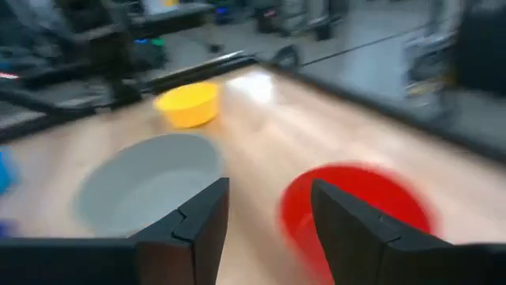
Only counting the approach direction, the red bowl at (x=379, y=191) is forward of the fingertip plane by 12 cm.
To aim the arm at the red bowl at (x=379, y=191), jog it 11 cm right and 7 cm down.
